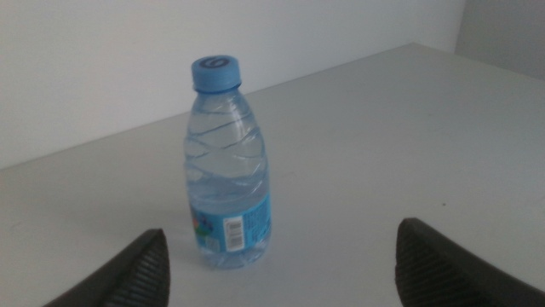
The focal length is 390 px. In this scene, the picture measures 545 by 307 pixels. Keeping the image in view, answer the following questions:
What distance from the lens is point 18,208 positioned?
1.317 feet

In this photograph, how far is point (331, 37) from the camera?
2.185 feet

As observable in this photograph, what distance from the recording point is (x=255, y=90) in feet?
2.044

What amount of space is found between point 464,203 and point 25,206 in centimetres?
44.8

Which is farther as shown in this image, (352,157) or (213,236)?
(352,157)

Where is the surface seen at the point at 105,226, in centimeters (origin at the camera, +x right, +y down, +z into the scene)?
(-16.1, 7.0, 37.4)

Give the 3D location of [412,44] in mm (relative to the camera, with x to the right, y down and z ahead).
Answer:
(294, -228, 812)

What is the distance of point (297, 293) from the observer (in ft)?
0.982

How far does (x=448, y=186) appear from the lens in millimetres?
409

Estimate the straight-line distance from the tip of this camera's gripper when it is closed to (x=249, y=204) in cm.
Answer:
17.7

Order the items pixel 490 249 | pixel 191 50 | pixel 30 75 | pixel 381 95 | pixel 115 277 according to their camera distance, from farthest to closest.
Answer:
1. pixel 381 95
2. pixel 191 50
3. pixel 30 75
4. pixel 490 249
5. pixel 115 277

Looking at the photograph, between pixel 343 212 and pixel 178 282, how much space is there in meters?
0.166

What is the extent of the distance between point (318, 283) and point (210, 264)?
0.092 m

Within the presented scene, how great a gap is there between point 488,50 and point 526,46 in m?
0.078

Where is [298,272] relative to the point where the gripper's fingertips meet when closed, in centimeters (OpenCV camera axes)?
(1.8, 6.7, 19.8)

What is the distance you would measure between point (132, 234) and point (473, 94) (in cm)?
53.8

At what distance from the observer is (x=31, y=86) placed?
0.443 meters

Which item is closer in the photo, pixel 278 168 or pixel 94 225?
pixel 94 225

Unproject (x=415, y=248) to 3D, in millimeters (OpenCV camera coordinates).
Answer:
(39, 25, 104)

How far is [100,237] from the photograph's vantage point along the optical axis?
0.360 meters

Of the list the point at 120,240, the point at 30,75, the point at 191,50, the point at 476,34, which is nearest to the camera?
the point at 120,240

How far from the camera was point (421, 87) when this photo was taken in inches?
25.23

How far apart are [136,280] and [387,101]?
0.558 meters

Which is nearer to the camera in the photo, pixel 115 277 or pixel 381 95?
pixel 115 277

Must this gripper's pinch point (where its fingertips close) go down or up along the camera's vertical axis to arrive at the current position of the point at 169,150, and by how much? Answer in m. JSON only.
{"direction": "up", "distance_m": 0.035}

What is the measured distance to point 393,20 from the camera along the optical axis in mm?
735

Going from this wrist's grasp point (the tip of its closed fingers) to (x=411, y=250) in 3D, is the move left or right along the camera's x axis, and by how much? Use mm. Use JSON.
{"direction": "right", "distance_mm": 34}
